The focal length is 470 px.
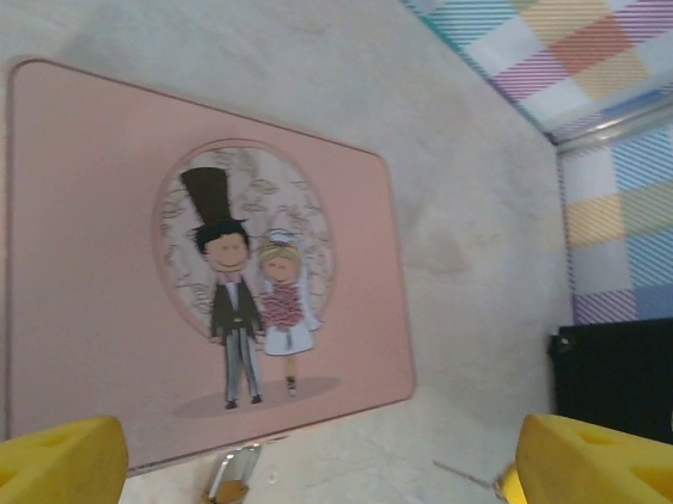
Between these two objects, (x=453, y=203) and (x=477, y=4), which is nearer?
(x=453, y=203)

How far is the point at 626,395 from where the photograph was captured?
23.03 inches

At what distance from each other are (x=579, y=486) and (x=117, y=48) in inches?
13.64

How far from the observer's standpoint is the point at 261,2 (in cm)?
41.5

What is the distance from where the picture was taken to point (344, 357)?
282 millimetres

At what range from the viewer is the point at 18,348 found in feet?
0.546

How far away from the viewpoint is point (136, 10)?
326 mm

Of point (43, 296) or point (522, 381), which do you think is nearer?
point (43, 296)

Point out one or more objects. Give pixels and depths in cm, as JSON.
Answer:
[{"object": "key", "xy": [465, 473], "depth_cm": 48.7}, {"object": "table", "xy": [336, 489], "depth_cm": 36.4}]

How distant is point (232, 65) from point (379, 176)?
0.154m

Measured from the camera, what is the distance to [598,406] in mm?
604

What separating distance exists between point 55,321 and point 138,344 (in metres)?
0.034

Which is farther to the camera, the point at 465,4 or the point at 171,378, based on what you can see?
the point at 465,4

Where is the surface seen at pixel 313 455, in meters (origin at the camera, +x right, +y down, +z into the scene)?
(-0.017, 0.157, 0.356)

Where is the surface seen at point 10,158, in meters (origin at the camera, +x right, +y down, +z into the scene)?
(-0.127, -0.037, 0.177)

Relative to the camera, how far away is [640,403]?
573mm

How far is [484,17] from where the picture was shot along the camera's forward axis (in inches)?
25.70

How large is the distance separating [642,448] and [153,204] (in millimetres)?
201
